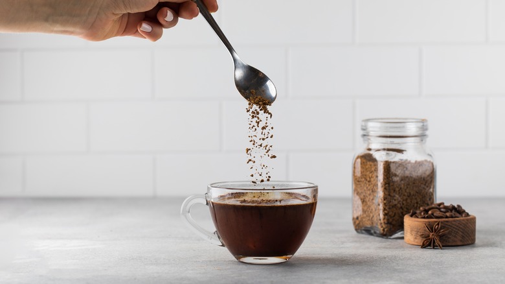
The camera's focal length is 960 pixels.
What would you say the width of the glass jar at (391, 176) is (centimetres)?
Approximately 8.2 centimetres.
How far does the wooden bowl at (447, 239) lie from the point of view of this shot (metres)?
Depth: 0.900 metres.
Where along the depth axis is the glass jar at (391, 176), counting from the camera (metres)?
I'd say 0.933 metres.
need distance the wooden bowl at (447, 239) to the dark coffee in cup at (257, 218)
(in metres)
Best guess: 0.204 metres.
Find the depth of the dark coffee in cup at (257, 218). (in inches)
I'd say 31.7 inches.
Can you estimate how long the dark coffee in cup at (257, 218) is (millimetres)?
That's around 111 millimetres.
